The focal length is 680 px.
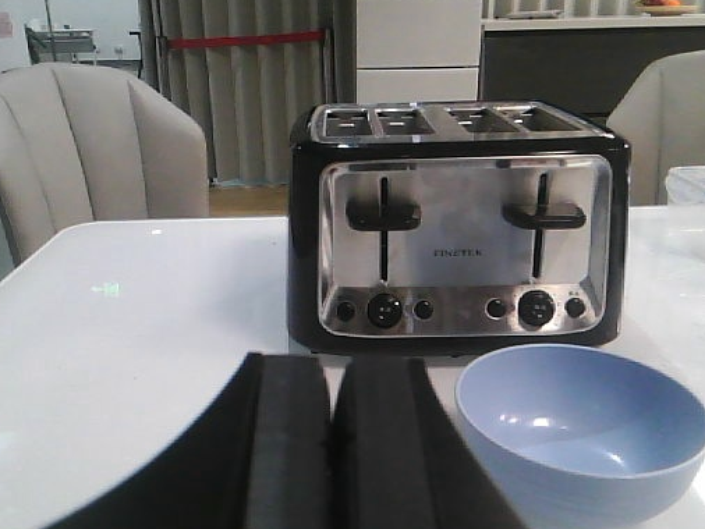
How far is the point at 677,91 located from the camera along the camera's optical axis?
1644 millimetres

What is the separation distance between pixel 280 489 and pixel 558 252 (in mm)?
463

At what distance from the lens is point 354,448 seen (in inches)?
3.56

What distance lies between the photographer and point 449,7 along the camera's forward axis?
3.194 metres

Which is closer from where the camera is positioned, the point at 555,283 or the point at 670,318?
the point at 555,283

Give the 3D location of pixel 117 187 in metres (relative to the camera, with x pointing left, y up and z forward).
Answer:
(0.535, 0.176, 1.544)

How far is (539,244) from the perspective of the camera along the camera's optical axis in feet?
1.678

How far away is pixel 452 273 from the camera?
0.519 m

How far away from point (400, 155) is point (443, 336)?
14.1 cm

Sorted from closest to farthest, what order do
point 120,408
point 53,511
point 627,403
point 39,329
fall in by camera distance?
point 53,511 < point 627,403 < point 120,408 < point 39,329

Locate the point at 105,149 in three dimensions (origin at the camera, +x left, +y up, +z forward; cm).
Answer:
(55.0, 25.6, 150.8)

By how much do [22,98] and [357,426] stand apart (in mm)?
1463

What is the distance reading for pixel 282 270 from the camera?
735 mm

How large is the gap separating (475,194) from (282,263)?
312mm

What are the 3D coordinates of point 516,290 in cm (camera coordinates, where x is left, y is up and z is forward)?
(-12.4, -1.9, 52.3)

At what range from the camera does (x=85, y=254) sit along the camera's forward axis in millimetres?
792

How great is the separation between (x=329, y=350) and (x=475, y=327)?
11.3cm

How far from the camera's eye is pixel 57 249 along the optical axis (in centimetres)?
80.9

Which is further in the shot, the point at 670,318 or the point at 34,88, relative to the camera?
the point at 34,88

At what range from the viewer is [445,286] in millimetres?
523

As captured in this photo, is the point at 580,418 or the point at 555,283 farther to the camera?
the point at 555,283

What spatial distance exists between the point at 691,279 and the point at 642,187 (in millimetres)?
1054

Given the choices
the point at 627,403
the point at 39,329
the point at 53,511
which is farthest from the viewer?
the point at 39,329
